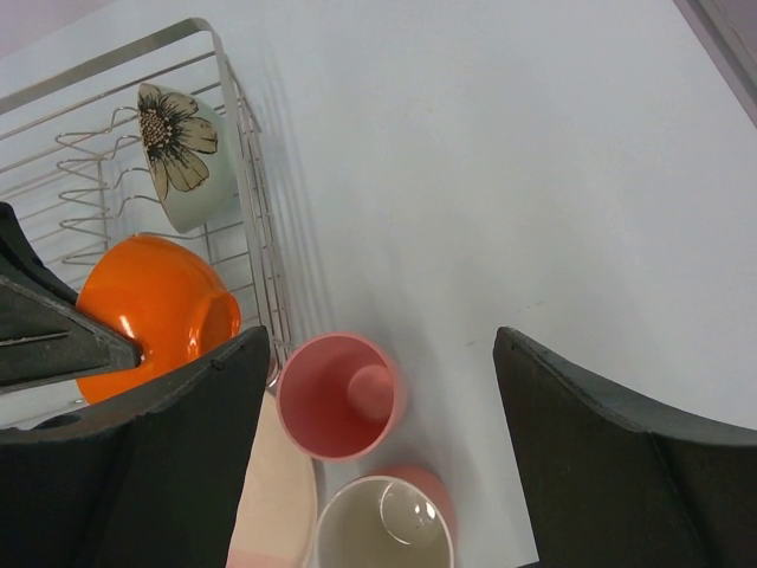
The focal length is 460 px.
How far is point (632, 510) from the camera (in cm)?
6.7
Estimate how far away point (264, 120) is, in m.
0.469
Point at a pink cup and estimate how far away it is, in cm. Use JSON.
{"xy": [340, 395], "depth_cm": 36.6}
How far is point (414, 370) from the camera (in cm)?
37.6
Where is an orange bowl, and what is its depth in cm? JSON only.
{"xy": [150, 289], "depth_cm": 24.8}
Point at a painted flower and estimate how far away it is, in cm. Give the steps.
Pixel: (174, 135)
Endpoints: (167, 92), (193, 188)
Size in the image = sqrt((193 - 167)^2 + (188 - 92)^2) = 99 px
Real size: about 7.4 cm
Distance from the camera = focal length * real size / size in the image = 460 * 7.4 / 99 = 34.4 cm
